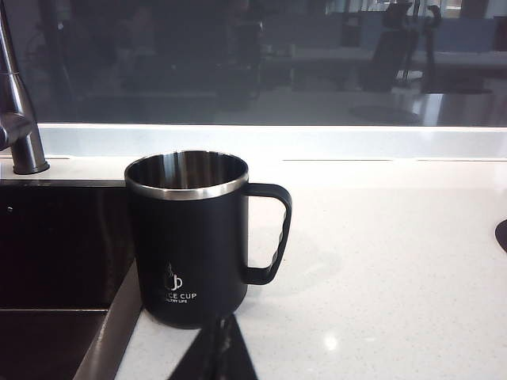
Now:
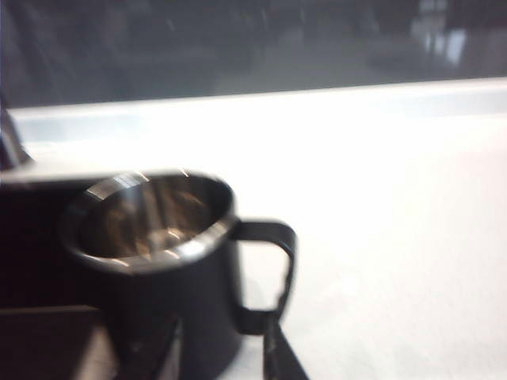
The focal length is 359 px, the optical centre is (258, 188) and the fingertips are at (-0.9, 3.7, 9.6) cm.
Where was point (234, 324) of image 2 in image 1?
[239, 272]
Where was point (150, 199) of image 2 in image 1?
[183, 163]
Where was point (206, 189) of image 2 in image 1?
[224, 161]
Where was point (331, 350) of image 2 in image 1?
[314, 305]
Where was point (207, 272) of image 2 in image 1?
[224, 212]
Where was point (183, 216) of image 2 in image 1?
[206, 177]
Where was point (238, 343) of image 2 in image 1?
[241, 288]
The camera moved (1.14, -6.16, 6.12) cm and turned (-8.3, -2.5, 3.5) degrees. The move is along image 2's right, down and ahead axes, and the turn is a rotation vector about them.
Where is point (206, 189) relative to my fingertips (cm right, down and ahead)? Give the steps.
In image 1: (224, 161)
Lens distortion: small
With the camera's turn undone = (224, 161) rotated by (8.3, 2.5, -3.5) degrees = (236, 110)
Shift in y = 110 - 189 = -79 px
Pixels from centre = 110 - 188 = -78 px
Depth = (focal length × move down - pixels from centre × move ahead) / shift = (359 × (-6.16) - (-78) × 6.12) / (-79) = (-2211.44 - (-477.36)) / (-79) = -1734.08 / (-79) = 22.0 cm
Right of the camera = (x - centre x) × depth / focal length = (206 - 258) × 22.0 / 359 = -3.2 cm
Down from the camera = (y - centre y) × depth / focal length = (189 - 188) × 22.0 / 359 = 0.1 cm
Offset = (right, down, depth) - fingertips = (-3.2, 0.1, 22.0) - (-0.9, 3.7, 9.6) = (-2.3, -3.6, 12.4) cm
Between the fingers? no
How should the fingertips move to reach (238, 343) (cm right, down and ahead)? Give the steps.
In image 1: (241, 288)
Lens distortion: small
With the camera's turn undone = (241, 288) rotated by (8.3, 2.5, -3.5) degrees = (261, 234)
Shift in y = 234 - 343 = -109 px
Pixels from centre = 234 - 188 = 46 px
Depth = (focal length × move down - pixels from centre × move ahead) / shift = (359 × (-6.16) - 46 × 6.12) / (-109) = (-2211.44 - 281.52) / (-109) = -2492.96 / (-109) = 22.9 cm
Right of the camera = (x - centre x) × depth / focal length = (238 - 258) × 22.9 / 359 = -1.3 cm
Down from the camera = (y - centre y) × depth / focal length = (343 - 188) × 22.9 / 359 = 9.9 cm
Offset = (right, down, depth) - fingertips = (-1.3, 9.9, 22.9) - (-0.9, 3.7, 9.6) = (-0.4, 6.2, 13.3) cm
Between the fingers? no
